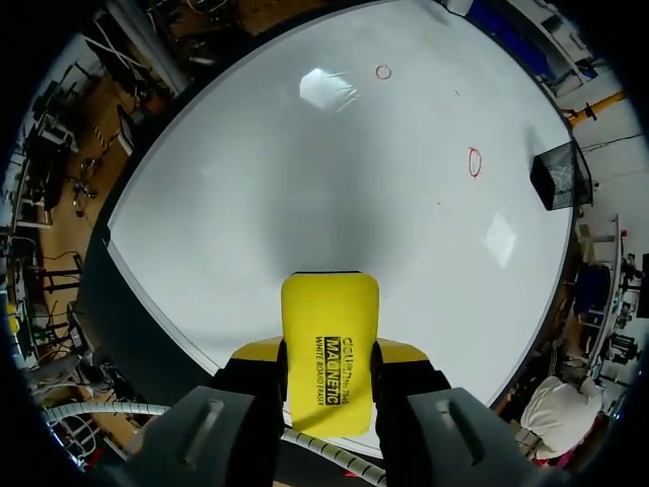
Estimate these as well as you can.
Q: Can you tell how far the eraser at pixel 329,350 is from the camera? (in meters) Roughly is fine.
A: About 0.09 m
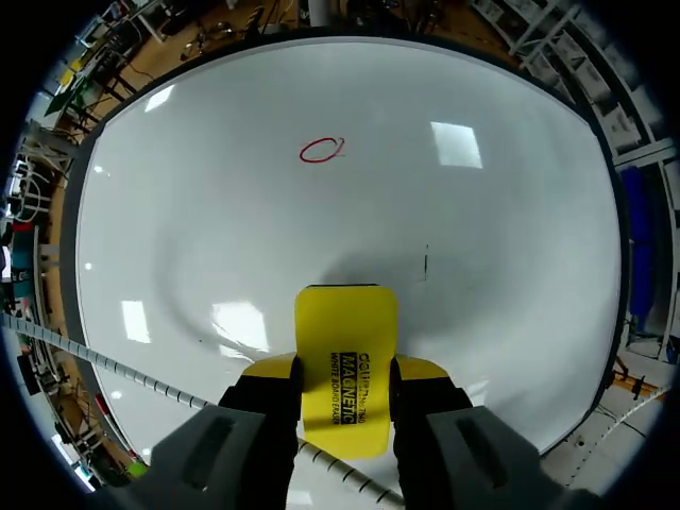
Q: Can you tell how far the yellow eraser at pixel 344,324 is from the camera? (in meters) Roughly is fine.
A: About 0.09 m
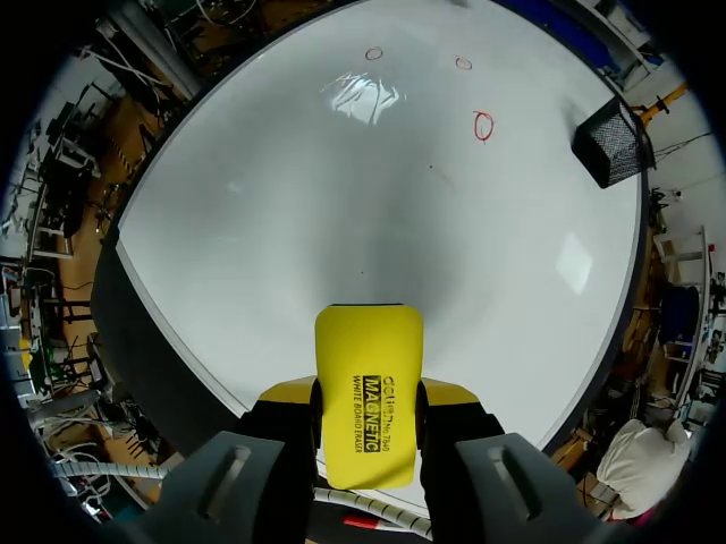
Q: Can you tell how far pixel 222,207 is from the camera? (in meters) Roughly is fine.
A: About 0.18 m
